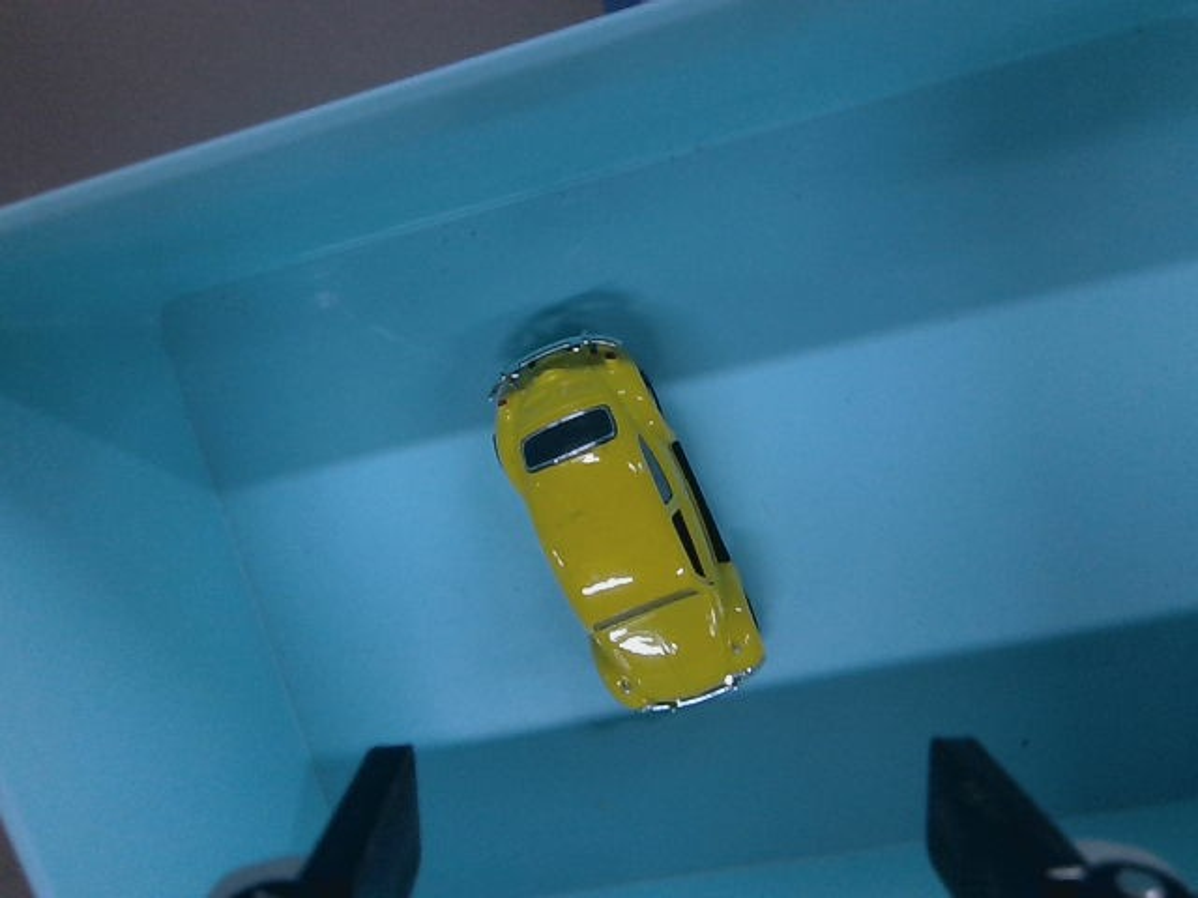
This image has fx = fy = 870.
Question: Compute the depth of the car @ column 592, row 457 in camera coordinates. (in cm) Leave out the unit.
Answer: 22

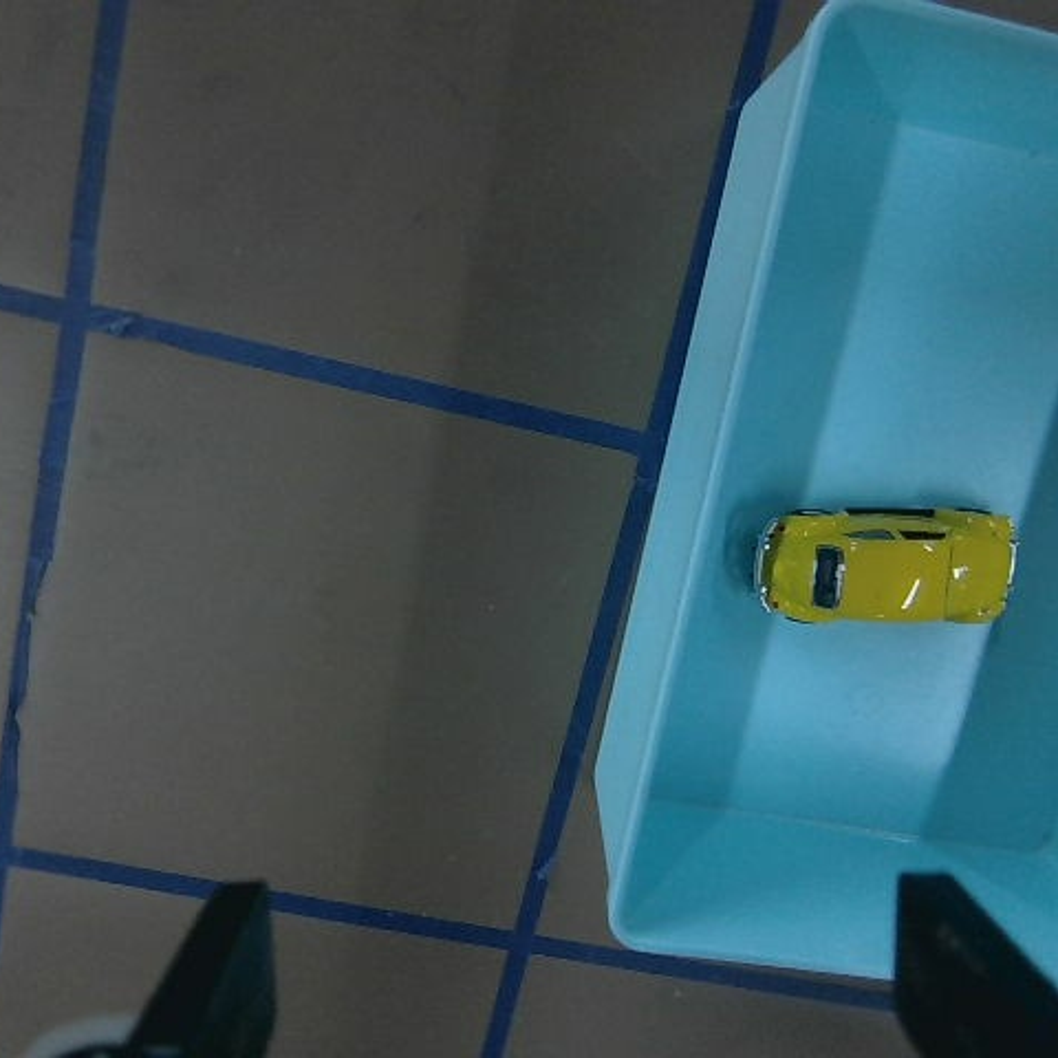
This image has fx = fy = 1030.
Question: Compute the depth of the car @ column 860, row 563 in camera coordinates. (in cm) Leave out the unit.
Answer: 41

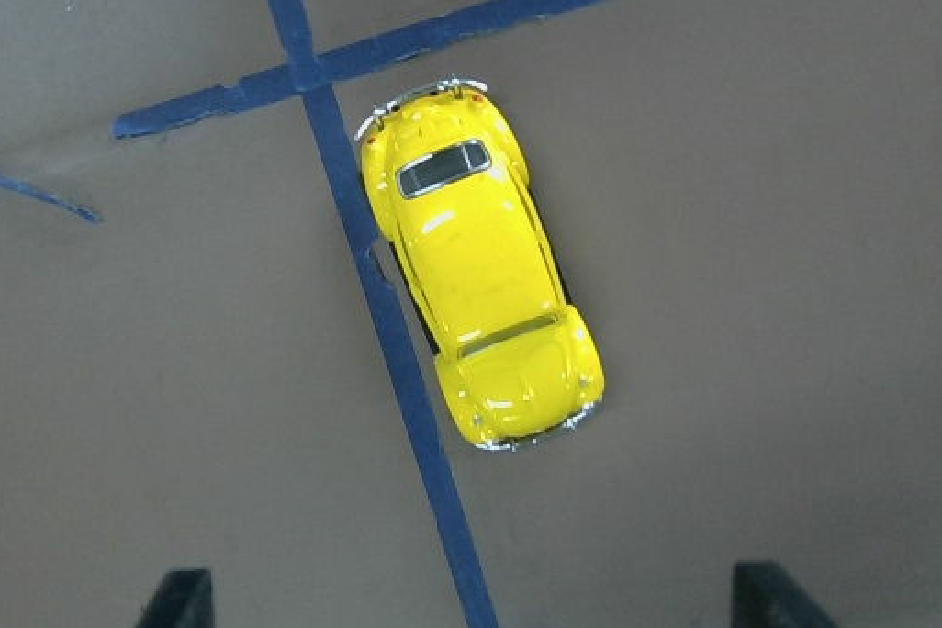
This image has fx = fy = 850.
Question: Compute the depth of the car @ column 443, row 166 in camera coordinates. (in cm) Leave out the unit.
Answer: 24

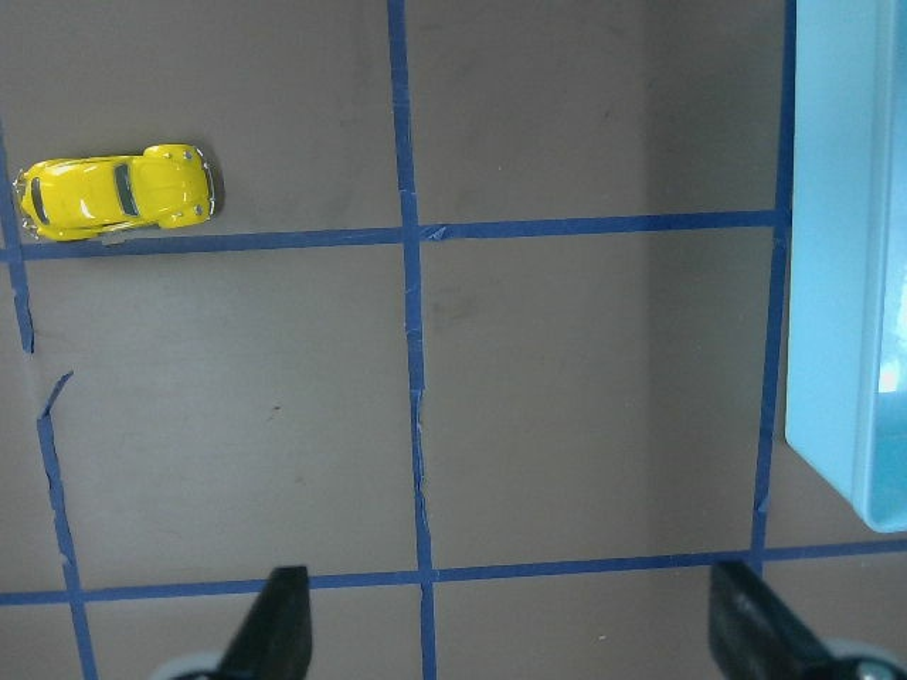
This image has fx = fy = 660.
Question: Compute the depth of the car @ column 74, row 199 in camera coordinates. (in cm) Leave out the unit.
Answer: 37

